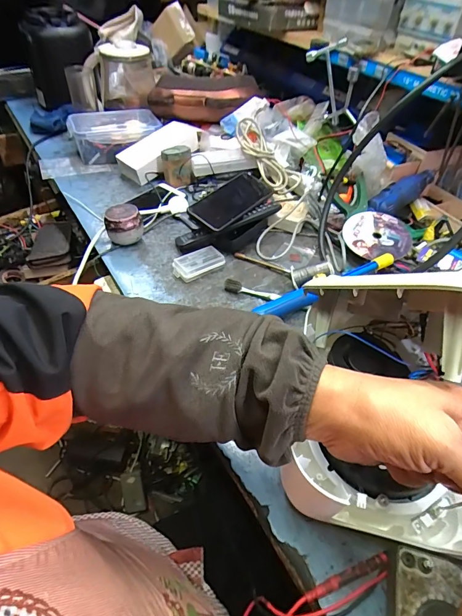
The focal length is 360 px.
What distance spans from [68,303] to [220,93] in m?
0.672

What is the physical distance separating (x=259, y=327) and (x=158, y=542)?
1.205ft

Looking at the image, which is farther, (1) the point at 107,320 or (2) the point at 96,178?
(2) the point at 96,178

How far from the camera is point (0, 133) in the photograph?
1161mm

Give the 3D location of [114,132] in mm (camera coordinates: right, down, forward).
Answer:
(-270, -408, 849)

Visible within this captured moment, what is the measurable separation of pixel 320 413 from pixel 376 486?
0.470 ft

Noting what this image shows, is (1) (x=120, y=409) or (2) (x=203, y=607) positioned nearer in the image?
(1) (x=120, y=409)

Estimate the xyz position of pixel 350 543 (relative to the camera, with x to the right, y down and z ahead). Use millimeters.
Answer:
(115, 227, 351)

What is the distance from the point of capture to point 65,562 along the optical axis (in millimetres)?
243

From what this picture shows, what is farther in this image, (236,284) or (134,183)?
(134,183)

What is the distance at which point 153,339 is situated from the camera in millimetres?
272

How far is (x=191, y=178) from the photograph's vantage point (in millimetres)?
822

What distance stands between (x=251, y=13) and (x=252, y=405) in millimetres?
938

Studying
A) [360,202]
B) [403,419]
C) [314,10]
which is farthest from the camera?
[314,10]

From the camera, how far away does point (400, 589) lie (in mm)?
298

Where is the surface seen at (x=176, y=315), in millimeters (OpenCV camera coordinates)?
(-45, 6, 300)

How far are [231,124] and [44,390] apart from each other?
2.571ft

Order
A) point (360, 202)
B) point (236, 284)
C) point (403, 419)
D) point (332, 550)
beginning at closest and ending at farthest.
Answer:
point (403, 419) → point (332, 550) → point (236, 284) → point (360, 202)

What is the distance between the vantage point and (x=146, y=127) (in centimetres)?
86.2

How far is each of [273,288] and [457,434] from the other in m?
0.412

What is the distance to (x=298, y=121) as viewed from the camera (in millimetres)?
893

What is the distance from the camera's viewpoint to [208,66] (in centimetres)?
105.4

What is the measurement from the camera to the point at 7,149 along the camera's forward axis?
1195 millimetres
